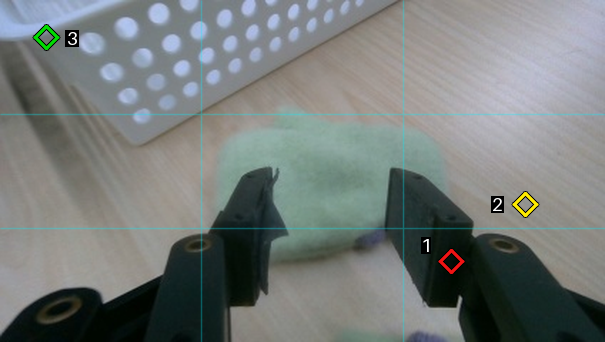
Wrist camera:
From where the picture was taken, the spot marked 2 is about 16.4 centimeters away.
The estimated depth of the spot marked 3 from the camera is 11.1 centimeters.
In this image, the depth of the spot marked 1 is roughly 7.0 centimeters.
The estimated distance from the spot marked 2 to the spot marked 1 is 12.7 centimeters.
